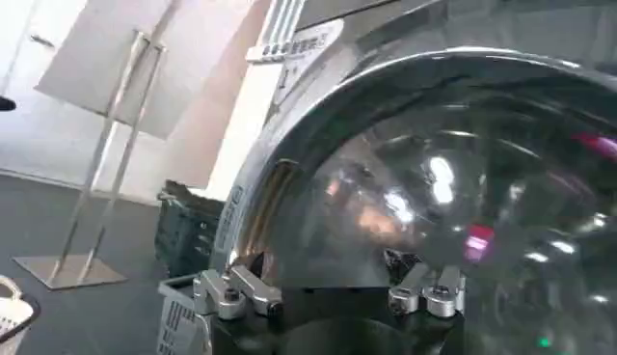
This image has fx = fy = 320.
What depth does the camera see the spot at (x=139, y=312) at (m)? Just the number.
1.12
how much deeper in the frame is the spot at (x=34, y=175) than the spot at (x=190, y=90)
(Unit: m) Just the number.
1.15
Camera distance of the spot at (x=112, y=317) (m)? Just the number.
1.03
Looking at this photo, what's the depth of the spot at (x=105, y=25) (m)? Just the number.
1.18
For this image, determine the depth of the spot at (x=16, y=69). (Unit: m) Just the number.
2.38
What depth does the camera see the spot at (x=143, y=300) at (m)? Just the number.
1.21
